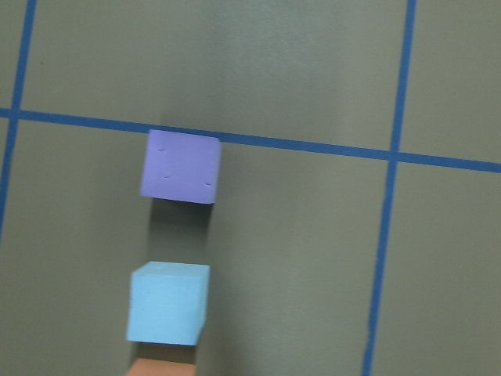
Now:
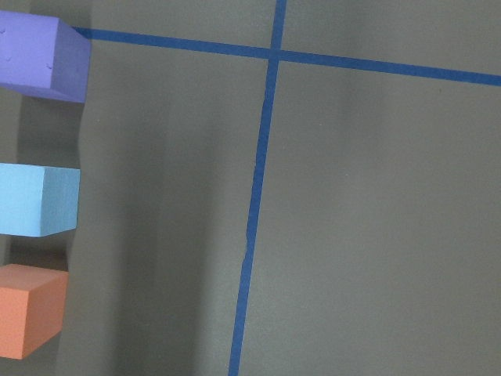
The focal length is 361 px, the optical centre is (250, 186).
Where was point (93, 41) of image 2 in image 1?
[221, 143]
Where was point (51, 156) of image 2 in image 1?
[180, 252]
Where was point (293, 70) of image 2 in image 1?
[410, 171]
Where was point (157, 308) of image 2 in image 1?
out of view
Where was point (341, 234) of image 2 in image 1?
[457, 323]
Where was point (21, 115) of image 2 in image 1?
[151, 213]
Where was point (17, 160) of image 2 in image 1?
[146, 257]
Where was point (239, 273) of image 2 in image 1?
[362, 362]
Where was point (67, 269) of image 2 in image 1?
[194, 362]
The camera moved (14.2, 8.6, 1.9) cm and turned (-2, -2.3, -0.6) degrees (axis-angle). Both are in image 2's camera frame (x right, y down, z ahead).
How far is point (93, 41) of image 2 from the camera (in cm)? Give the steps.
In image 1: (221, 143)
Lens distortion: small
With the camera's turn undone = (221, 143) rotated by (2, 2.3, 0.6) degrees = (236, 130)
Shift in x = 236 − 93 = 143 px
Pixels from centre = 236 − 250 = -14 px
Depth = (focal length × move right − pixels from centre × move ahead) ÷ shift = (361 × 14.2 − (-14) × 1.9) ÷ 143 = (5126.2 − (-26.6)) ÷ 143 = 5152.8 ÷ 143 = 36.0 cm
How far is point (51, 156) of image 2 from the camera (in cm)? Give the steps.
In image 1: (180, 252)
Lens distortion: small
With the camera's turn undone = (180, 252) rotated by (2, 2.3, 0.6) degrees = (195, 238)
Shift in x = 195 − 51 = 144 px
Pixels from centre = 195 − 250 = -55 px
Depth = (focal length × move right − pixels from centre × move ahead) ÷ shift = (361 × 14.2 − (-55) × 1.9) ÷ 144 = (5126.2 − (-104.5)) ÷ 144 = 5230.7 ÷ 144 = 36.3 cm
